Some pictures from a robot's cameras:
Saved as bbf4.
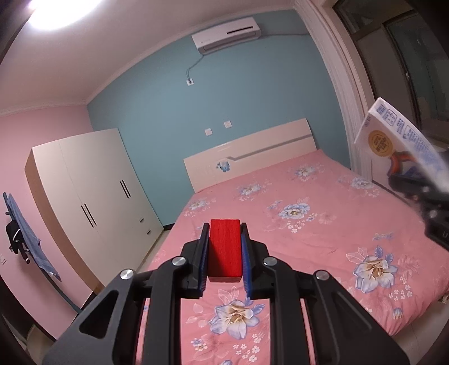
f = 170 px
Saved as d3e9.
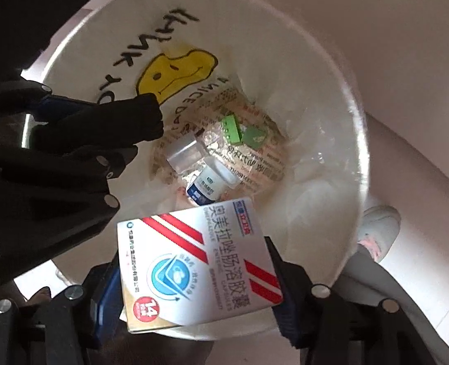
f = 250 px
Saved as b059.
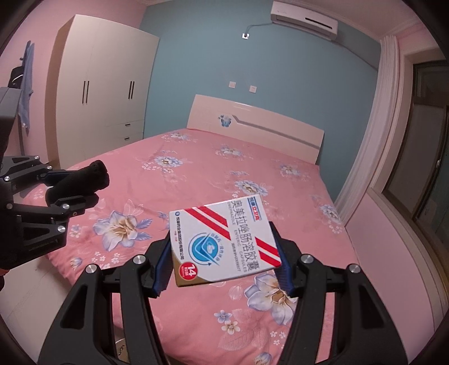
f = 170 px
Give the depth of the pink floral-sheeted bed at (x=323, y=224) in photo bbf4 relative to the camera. 3 ft
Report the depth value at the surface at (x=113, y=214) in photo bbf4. 6 ft
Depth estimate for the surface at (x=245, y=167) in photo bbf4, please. 7 ft
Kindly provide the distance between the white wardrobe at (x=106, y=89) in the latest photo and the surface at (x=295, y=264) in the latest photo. 8 ft
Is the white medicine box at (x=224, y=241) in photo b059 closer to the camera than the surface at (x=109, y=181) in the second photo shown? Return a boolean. True
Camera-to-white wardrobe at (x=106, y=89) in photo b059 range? 5 ft
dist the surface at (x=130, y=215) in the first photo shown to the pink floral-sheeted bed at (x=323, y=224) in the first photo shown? 8 ft
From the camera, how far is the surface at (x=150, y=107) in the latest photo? 8 ft
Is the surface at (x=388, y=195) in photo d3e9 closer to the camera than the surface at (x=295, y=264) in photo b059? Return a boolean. False
